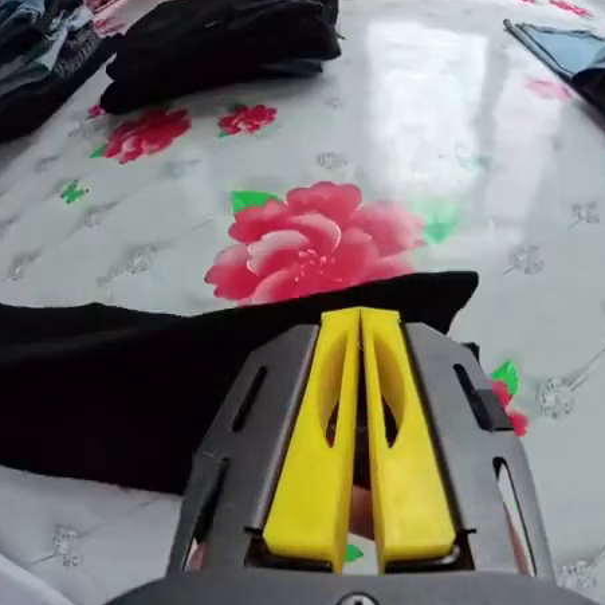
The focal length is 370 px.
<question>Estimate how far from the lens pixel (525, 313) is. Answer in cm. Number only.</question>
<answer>31.3</answer>
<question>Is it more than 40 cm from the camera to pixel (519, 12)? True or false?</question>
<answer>true</answer>
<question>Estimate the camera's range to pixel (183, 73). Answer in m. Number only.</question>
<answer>0.552</answer>
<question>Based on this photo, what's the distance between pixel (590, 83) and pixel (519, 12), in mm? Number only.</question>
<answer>518</answer>
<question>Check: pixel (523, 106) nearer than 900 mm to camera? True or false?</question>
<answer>true</answer>
